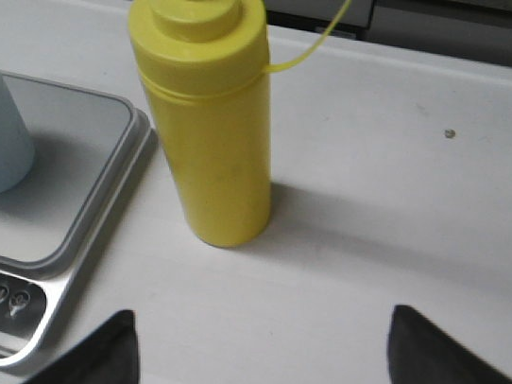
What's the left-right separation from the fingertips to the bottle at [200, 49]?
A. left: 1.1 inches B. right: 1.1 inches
A
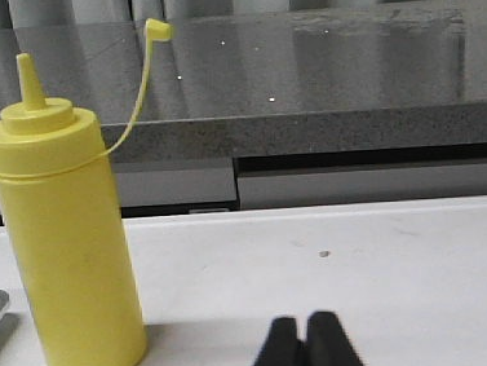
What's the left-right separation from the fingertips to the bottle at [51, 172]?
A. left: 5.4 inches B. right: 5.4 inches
A
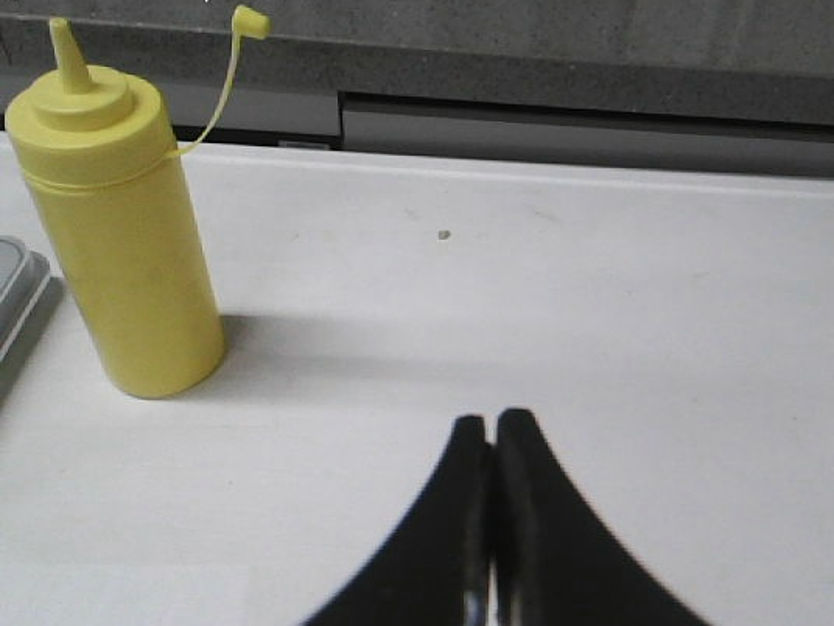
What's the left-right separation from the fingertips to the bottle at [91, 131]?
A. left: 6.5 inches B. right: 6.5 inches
A
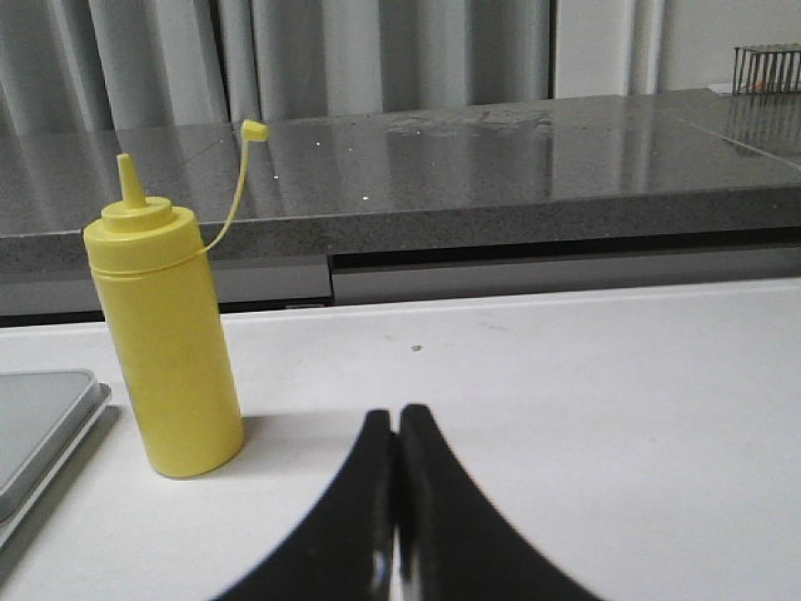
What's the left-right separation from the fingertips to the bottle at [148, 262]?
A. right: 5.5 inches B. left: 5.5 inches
B
